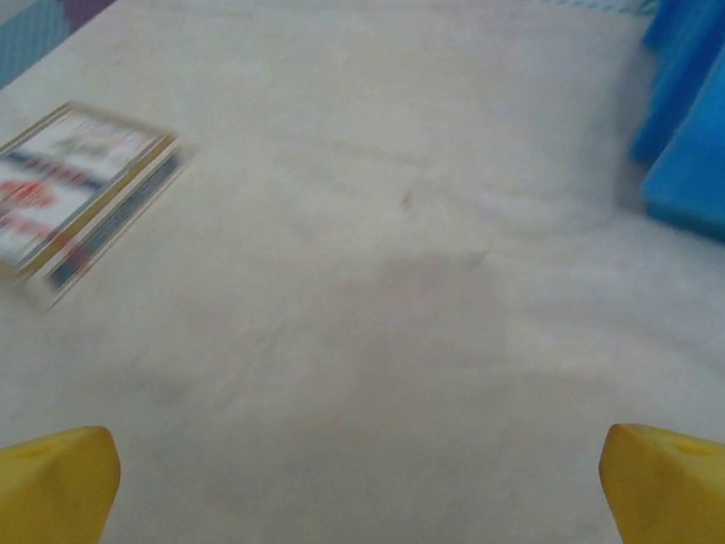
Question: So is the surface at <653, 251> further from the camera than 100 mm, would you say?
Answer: Yes

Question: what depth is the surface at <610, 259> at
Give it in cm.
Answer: 20.7 cm

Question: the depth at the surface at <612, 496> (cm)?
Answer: 9.1 cm

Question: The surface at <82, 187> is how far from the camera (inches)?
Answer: 7.2 in

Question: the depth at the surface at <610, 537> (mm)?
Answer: 138 mm

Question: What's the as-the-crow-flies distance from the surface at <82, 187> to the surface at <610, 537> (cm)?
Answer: 21.5 cm

